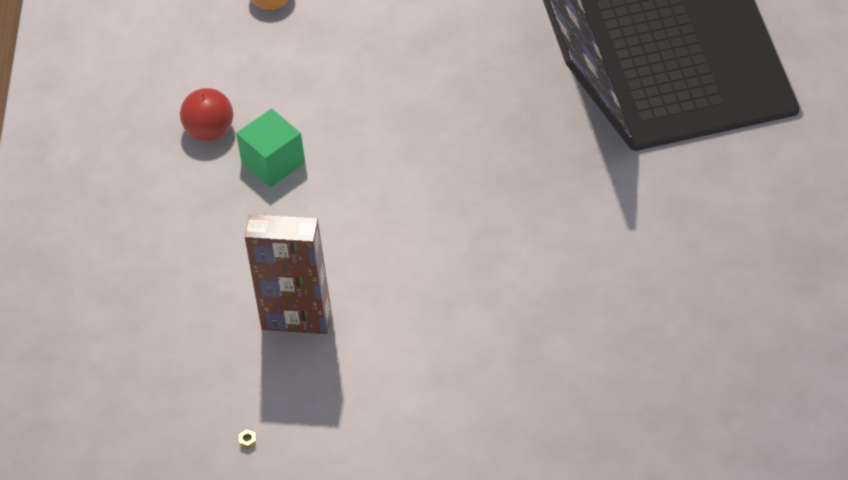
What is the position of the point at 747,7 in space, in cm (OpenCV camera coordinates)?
(44.0, -31.6, 391.9)

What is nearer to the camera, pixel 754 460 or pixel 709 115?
pixel 754 460

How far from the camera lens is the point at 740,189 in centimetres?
373.6

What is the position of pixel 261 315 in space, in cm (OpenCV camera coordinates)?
(-20.4, 9.5, 361.8)

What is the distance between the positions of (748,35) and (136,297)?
0.900 meters

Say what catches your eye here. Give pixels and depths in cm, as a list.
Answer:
- cube (270, 147): 375.3 cm

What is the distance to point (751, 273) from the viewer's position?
143.67 inches

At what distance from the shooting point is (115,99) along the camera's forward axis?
3.906 metres

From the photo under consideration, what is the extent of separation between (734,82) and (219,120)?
68.6 centimetres

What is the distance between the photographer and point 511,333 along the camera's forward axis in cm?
361.5

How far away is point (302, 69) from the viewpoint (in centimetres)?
391.8

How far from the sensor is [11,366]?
3.634 meters

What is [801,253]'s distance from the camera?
3664 mm

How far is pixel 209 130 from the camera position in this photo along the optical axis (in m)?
3.807

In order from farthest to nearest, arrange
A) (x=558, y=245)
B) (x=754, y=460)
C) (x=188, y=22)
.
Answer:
(x=188, y=22), (x=558, y=245), (x=754, y=460)

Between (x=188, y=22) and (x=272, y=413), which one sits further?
(x=188, y=22)

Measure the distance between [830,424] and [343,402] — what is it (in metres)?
0.597

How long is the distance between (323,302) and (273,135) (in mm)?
288
